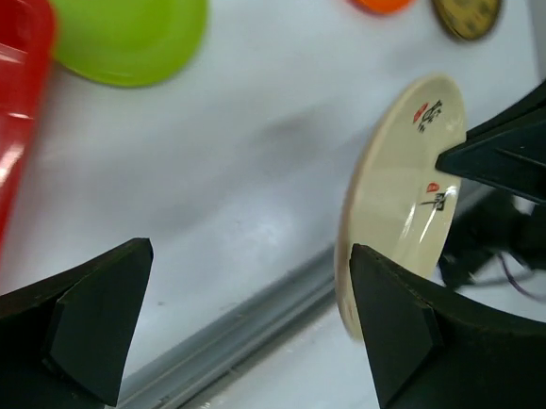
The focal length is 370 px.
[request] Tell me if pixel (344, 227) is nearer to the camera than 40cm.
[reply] Yes.
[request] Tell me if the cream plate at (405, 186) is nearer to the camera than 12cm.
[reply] No.
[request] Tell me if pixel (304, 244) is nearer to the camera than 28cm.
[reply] No.
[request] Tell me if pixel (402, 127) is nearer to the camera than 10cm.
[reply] No.
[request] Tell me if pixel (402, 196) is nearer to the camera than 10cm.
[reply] No.
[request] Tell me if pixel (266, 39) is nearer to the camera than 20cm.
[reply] No.
